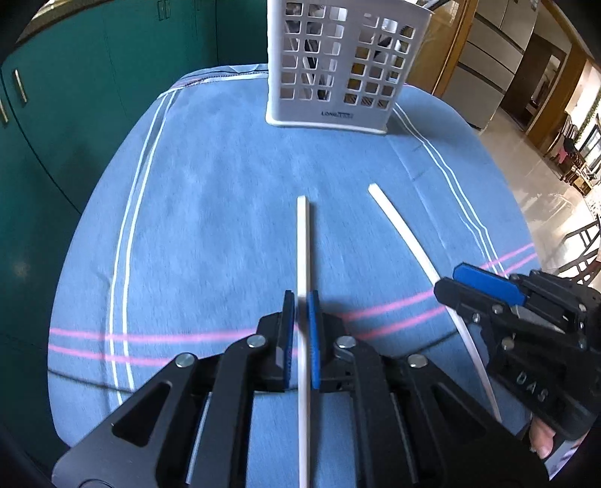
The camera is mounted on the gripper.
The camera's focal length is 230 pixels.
[request] Give the pixel coordinates of a white perforated utensil holder.
[reply] [338, 67]
[request] How far do you reckon pixel [323, 94] is from pixel [222, 86]?
[reply] 15.9 centimetres.
